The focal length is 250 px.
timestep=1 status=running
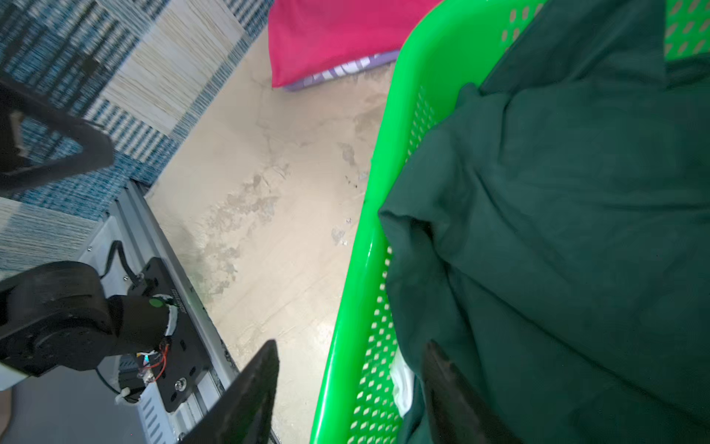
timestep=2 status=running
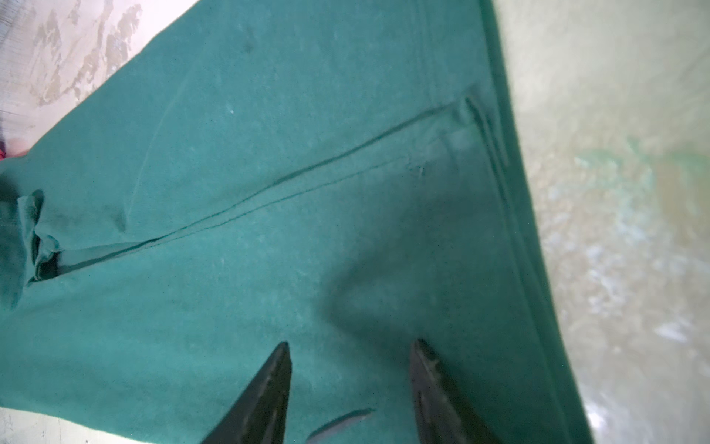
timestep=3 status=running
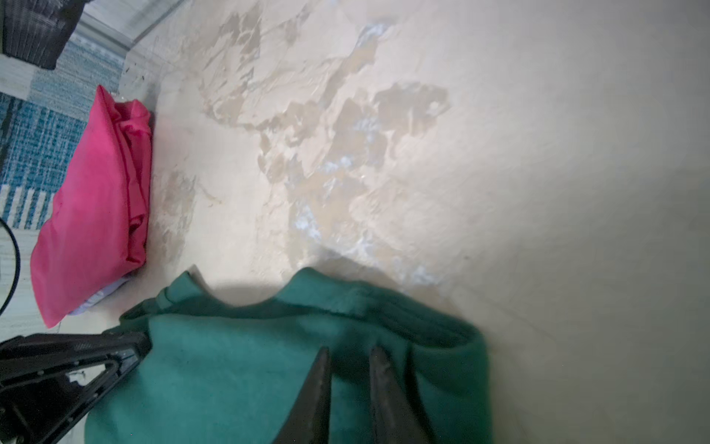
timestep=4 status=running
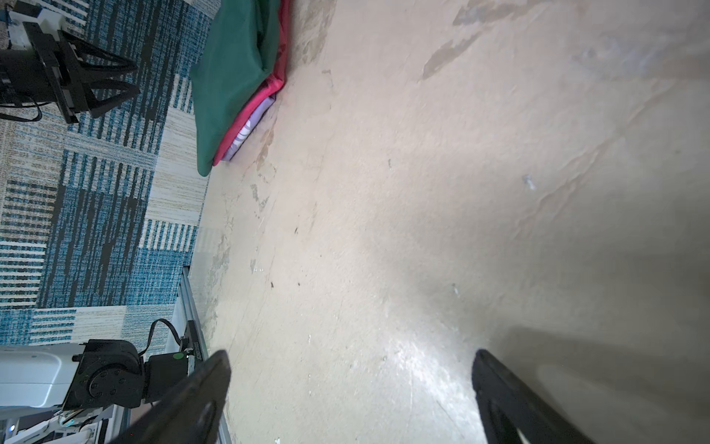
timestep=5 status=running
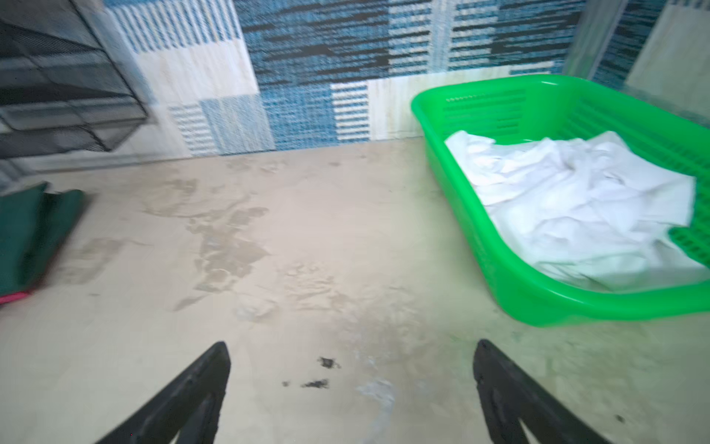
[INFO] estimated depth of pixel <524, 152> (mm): 337
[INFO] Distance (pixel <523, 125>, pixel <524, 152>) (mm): 128
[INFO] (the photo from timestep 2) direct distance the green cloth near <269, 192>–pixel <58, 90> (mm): 331
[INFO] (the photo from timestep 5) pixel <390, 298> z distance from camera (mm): 266
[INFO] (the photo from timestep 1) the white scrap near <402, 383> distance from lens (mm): 159
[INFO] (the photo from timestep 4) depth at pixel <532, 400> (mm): 66
